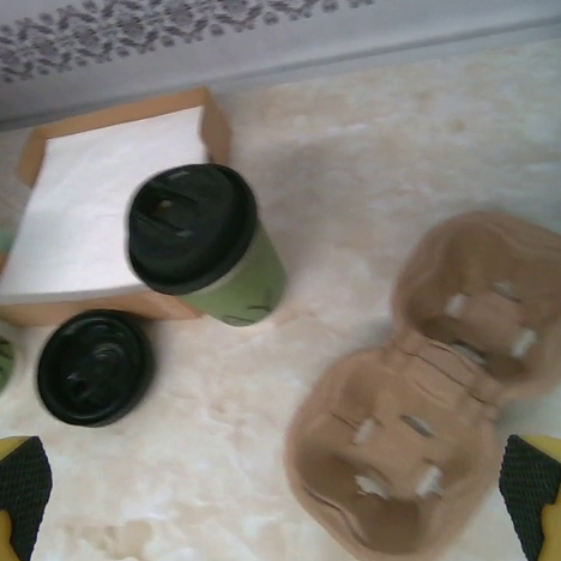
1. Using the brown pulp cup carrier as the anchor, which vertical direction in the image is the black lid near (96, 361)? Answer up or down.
up
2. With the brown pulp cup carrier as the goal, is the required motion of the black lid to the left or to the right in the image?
right
